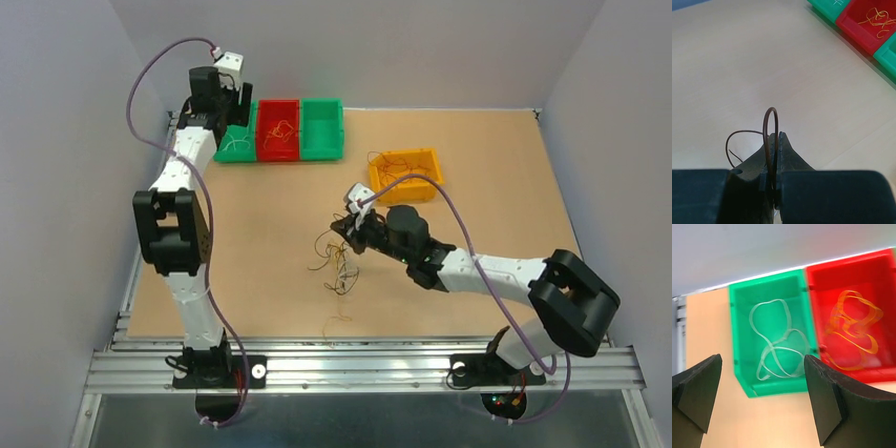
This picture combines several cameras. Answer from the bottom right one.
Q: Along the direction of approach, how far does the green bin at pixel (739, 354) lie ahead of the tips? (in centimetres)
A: That'd be 7.2 cm.
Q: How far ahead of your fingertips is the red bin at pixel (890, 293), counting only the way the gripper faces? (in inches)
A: Roughly 4.9 in.
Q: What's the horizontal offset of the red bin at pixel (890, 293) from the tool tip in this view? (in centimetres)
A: Best guess: 17.4 cm right.
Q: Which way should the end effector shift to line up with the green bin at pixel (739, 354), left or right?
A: Left for the green bin at pixel (739, 354).
